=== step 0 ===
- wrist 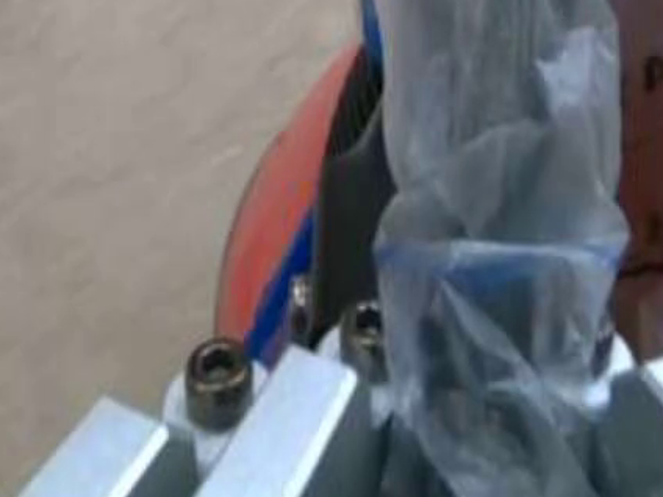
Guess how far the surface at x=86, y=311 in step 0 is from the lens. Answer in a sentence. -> It's 36.4 cm away.
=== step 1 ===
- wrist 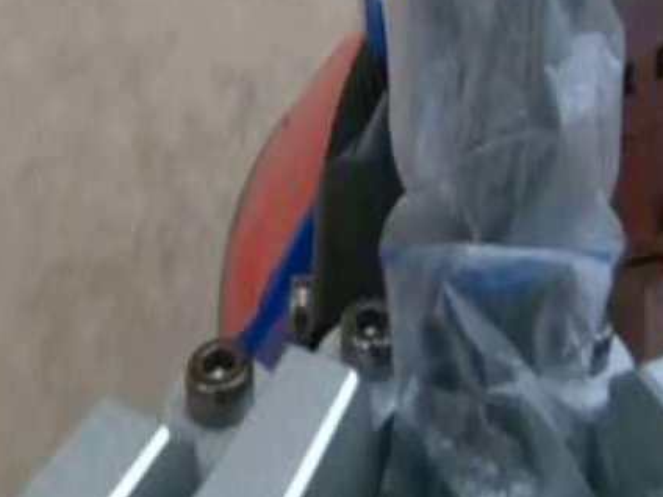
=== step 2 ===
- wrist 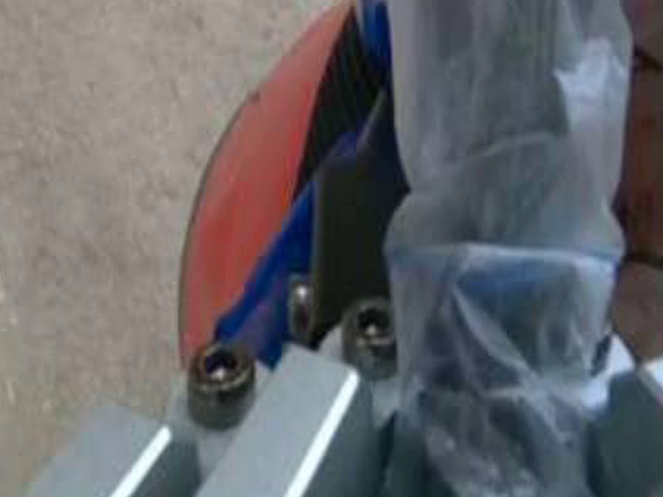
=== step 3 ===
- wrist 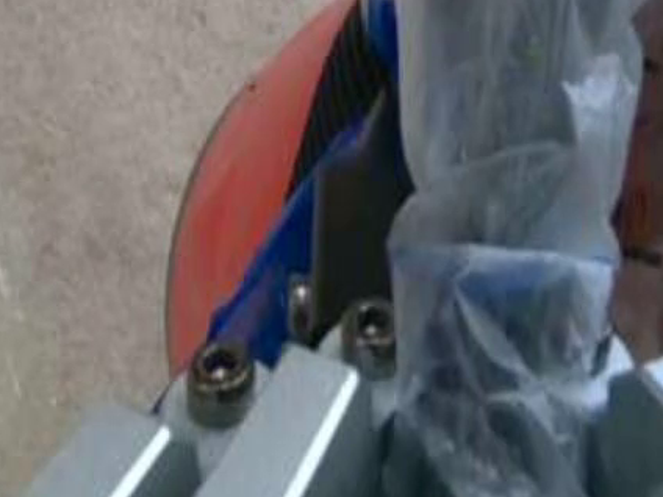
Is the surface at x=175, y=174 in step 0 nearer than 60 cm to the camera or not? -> yes
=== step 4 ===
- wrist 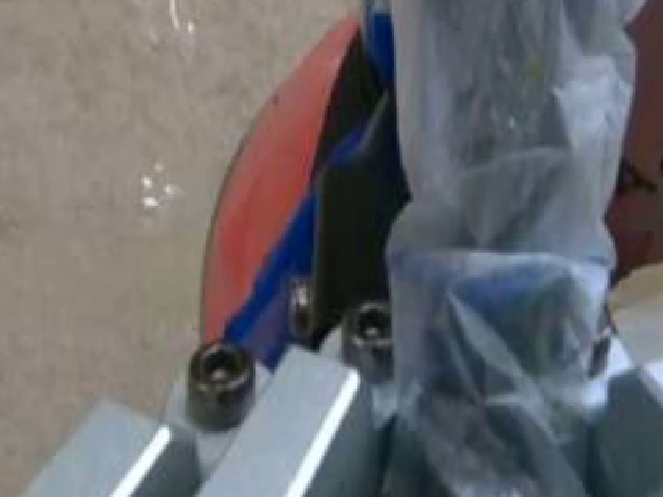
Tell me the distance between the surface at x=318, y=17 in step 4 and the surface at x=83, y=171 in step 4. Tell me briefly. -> About 18.7 cm apart.
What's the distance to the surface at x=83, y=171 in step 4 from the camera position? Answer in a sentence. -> I'd say 47.0 cm.
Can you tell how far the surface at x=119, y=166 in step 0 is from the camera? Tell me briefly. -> Estimated at 38.1 cm.
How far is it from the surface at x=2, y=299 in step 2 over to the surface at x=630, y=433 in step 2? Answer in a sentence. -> They're about 44.2 cm apart.
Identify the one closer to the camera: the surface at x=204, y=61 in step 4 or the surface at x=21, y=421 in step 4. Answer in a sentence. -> The surface at x=21, y=421 in step 4 is in front.
